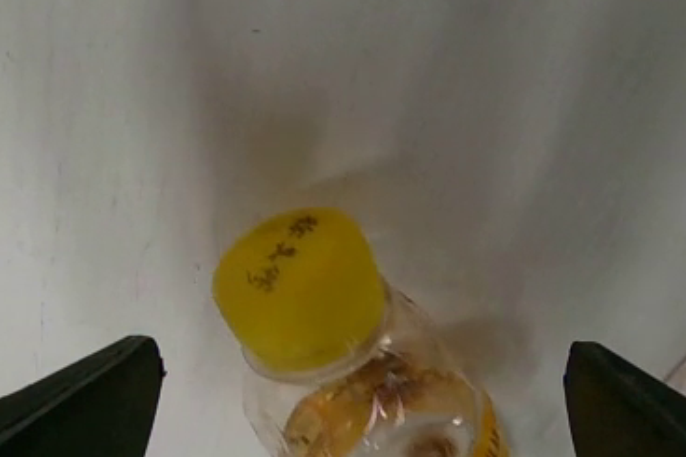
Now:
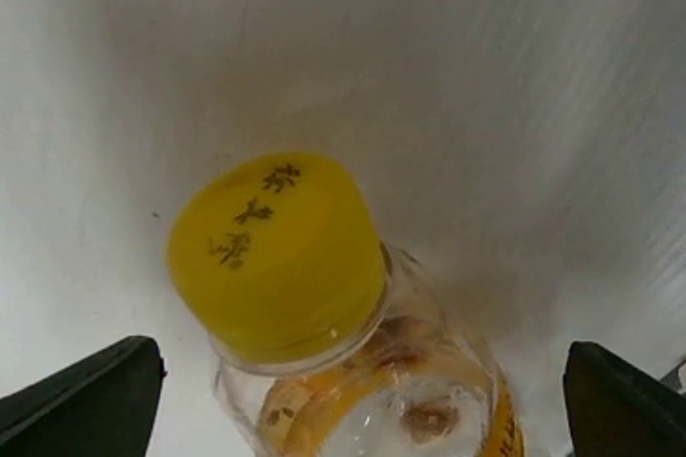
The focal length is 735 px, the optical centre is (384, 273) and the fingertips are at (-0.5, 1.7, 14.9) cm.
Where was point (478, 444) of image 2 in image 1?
[467, 449]
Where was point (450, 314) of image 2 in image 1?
[442, 343]
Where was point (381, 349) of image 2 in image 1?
[384, 367]
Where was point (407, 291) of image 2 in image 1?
[404, 324]
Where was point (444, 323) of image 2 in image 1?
[437, 348]
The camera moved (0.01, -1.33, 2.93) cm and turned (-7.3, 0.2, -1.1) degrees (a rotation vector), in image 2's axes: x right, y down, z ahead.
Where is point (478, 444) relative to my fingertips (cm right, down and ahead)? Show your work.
Match in image 1: (467, 449)
Lens distortion: small
Corrected for the turn = (467, 449) rotated by (7.3, -0.2, 1.1) degrees = (460, 354)
Shift in y = 354 - 444 = -90 px
Pixels from centre = 354 - 273 = 81 px
Depth = (focal length * move down - pixels from centre * move ahead) / shift = (735 * (-1.33) - 81 * 2.93) / (-90) = (-977.55 - 237.33) / (-90) = -1214.88 / (-90) = 13.5 cm
Right of the camera = (x - centre x) * depth / focal length = (478 - 384) * 13.5 / 735 = 1.7 cm
Down from the camera = (y - centre y) * depth / focal length = (444 - 273) * 13.5 / 735 = 3.1 cm
From the fingertips = (right, down, depth) - fingertips = (1.7, 3.1, 13.5) - (-0.5, 1.7, 14.9) = (2.2, 1.4, -1.4) cm
Between the fingers? maybe
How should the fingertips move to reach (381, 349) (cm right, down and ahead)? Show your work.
Match in image 1: (384, 367)
Lens distortion: small
Corrected for the turn = (384, 367) rotated by (7.3, -0.2, 1.1) degrees = (381, 273)
Shift in y = 273 - 349 = -76 px
Pixels from centre = 273 - 273 = 0 px
Depth = (focal length * move down - pixels from centre * move ahead) / shift = (735 * (-1.33) - 0 * 2.93) / (-76) = (-977.55 - 0) / (-76) = -977.55 / (-76) = 12.9 cm
Right of the camera = (x - centre x) * depth / focal length = (381 - 384) * 12.9 / 735 = -0.1 cm
Down from the camera = (y - centre y) * depth / focal length = (349 - 273) * 12.9 / 735 = 1.3 cm
From the fingertips = (right, down, depth) - fingertips = (-0.1, 1.3, 12.9) - (-0.5, 1.7, 14.9) = (0.4, -0.4, -2.0) cm
Between the fingers? maybe
